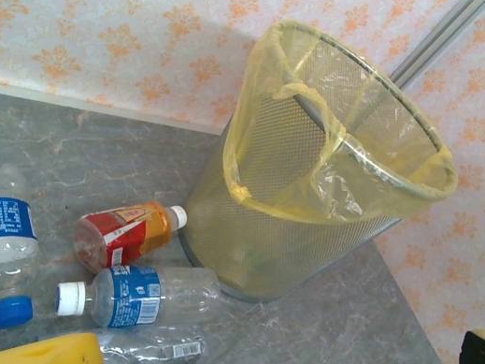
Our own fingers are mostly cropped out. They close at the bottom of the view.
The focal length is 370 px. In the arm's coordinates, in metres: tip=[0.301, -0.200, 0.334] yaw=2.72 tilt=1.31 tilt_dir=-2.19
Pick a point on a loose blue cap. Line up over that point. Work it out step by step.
Loose blue cap: pixel (10, 312)
Going straight down, the gripper lands: below the picture
Offset right in the picture ≈ -0.080 m
Offset up in the picture ≈ 0.121 m
Picture right, in the arm's axes = (cos(yaw), sin(yaw)) = (cos(2.72), sin(2.72)) = (-0.912, 0.409)
Picture up, in the arm's axes = (-sin(yaw), cos(yaw)) = (-0.409, -0.912)
Move = offset right · picture right + offset up · picture up = -0.080 · (-0.912, 0.409) + 0.121 · (-0.409, -0.912) = (0.023, -0.143) m
New position = tip + move = (0.301, -0.200) + (0.023, -0.143) = (0.324, -0.343) m
Distance to move = √(0.023² + (-0.143)²) = 0.145 m
Lined up to begin with (within 0.02 m)? 0.145 ≥ 0.02, so no
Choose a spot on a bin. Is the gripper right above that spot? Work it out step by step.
Bin: pixel (288, 241)
Going straight down, the gripper lands: below the picture
Offset right in the picture ≈ 0.129 m
Offset up in the picture ≈ 0.222 m
Picture right, in the arm's axes = (cos(yaw), sin(yaw)) = (cos(2.72), sin(2.72)) = (-0.912, 0.409)
Picture up, in the arm's axes = (-sin(yaw), cos(yaw)) = (-0.409, -0.912)
Move = offset right · picture right + offset up · picture up = 0.129 · (-0.912, 0.409) + 0.222 · (-0.409, -0.912) = (-0.208, -0.150) m
New position = tip + move = (0.301, -0.200) + (-0.208, -0.150) = (0.093, -0.350) m
Distance to move = √((-0.208)² + (-0.150)²) = 0.256 m
Lined up (within 0.02 m)? 0.256 ≥ 0.02, so no
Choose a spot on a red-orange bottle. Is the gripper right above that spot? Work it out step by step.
Red-orange bottle: pixel (124, 234)
Going straight down, the gripper lands: below the picture
Offset right in the picture ≈ -0.020 m
Offset up in the picture ≈ 0.220 m
Picture right, in the arm's axes = (cos(yaw), sin(yaw)) = (cos(2.72), sin(2.72)) = (-0.912, 0.409)
Picture up, in the arm's axes = (-sin(yaw), cos(yaw)) = (-0.409, -0.912)
Move = offset right · picture right + offset up · picture up = -0.020 · (-0.912, 0.409) + 0.220 · (-0.409, -0.912) = (-0.072, -0.209) m
New position = tip + move = (0.301, -0.200) + (-0.072, -0.209) = (0.229, -0.409) m
Distance to move = √((-0.072)² + (-0.209)²) = 0.221 m
Lined up (within 0.02 m)? 0.221 ≥ 0.02, so no
